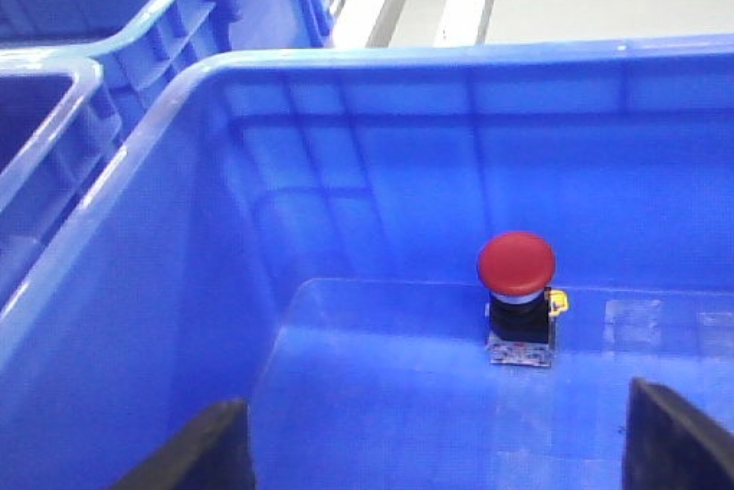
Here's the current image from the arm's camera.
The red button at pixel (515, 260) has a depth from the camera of 0.326 metres.
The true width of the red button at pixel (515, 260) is 0.035 metres.
